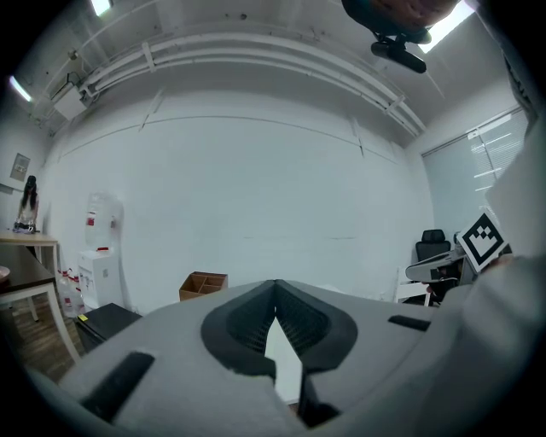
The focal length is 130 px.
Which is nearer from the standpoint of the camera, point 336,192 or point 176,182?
point 176,182

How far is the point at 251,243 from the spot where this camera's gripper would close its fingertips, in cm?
82.4

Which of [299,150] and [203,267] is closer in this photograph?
[203,267]

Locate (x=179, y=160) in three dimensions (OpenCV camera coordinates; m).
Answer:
(-0.778, -0.469, 0.893)

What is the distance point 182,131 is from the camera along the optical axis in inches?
36.83

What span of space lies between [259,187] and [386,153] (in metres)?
2.018

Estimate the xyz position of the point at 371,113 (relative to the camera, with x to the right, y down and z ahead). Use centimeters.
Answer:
(178.5, -185.9, 160.4)

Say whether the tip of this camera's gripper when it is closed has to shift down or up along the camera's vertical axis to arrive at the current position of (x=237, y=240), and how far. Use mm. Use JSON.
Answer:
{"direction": "down", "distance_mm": 114}

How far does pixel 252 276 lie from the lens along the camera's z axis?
0.871 m

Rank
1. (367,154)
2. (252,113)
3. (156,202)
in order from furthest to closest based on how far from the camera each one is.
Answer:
(367,154) > (252,113) > (156,202)

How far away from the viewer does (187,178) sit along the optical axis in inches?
34.90

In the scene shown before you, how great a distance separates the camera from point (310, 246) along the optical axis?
38.93 inches

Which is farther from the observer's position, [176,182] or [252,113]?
[252,113]

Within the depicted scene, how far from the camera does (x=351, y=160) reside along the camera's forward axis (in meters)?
1.239

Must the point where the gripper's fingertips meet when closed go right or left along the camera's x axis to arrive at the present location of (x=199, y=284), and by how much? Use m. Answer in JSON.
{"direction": "left", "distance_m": 0.383}

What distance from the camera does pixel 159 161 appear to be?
85.7 centimetres

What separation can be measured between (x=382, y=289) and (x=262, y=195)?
167.9 cm

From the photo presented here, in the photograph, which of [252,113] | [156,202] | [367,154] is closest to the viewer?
[156,202]

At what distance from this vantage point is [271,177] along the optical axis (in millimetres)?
1017

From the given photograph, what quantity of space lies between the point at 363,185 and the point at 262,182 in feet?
3.619

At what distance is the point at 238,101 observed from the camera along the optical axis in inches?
43.32

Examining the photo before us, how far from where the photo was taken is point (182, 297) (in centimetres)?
44.8

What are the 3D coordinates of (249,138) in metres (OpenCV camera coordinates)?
(-0.205, -0.697, 1.038)

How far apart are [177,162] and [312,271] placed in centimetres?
143.6

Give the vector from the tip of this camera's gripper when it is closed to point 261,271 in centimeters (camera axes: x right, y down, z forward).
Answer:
(-8.8, 34.6, 77.8)

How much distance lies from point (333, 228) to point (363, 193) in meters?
0.581

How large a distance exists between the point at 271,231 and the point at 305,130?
1103mm
